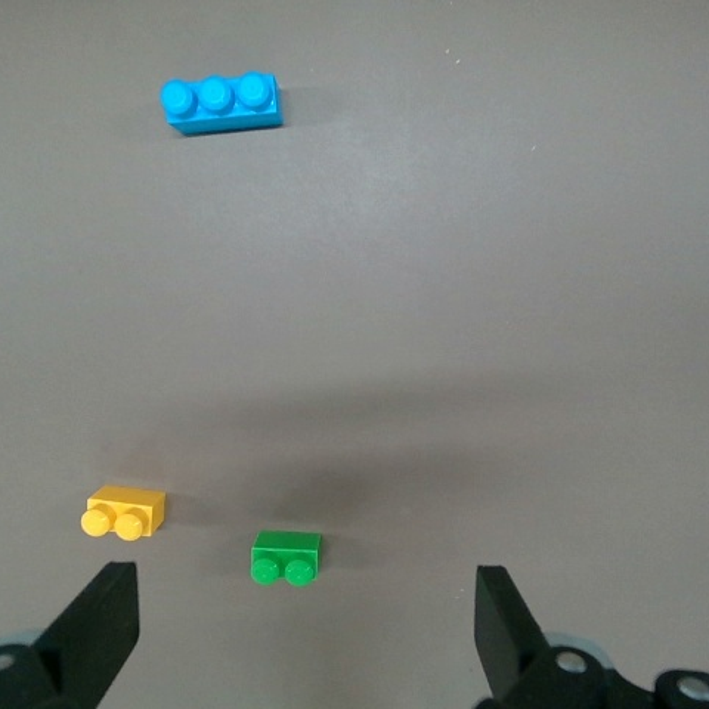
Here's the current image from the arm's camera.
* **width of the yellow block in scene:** 7.2 cm
